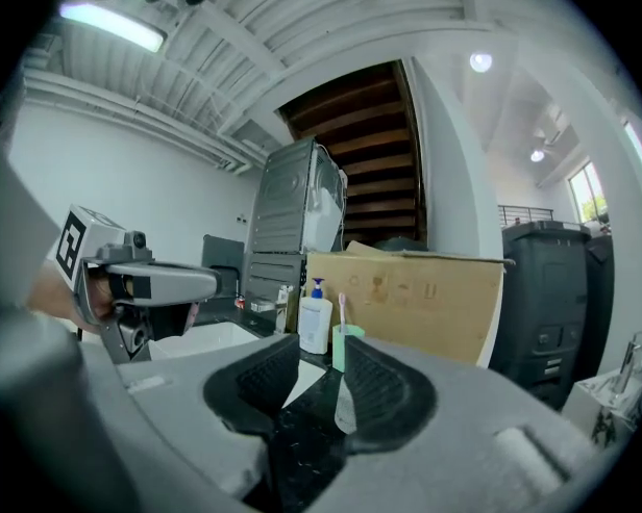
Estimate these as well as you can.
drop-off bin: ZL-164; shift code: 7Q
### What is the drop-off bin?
The drop-off bin is ZL-164.

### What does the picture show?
A gripper reaches toward a dark surface with a pump bottle and a green cup holding a toothbrush, in front of a cardboard box.

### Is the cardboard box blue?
No, the cardboard box is brown.

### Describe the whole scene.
A gripper's black fingers are in the foreground, with a white pump bottle and a green cup holding a toothbrush just beyond them. Behind these are a cardboard box and stacked grey appliances, with large dark bins on the right and a hand holding another gripper-like device on the left. The room has white walls and a white ceiling with exposed beams.

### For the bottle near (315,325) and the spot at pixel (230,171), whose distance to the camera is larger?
the spot at pixel (230,171)

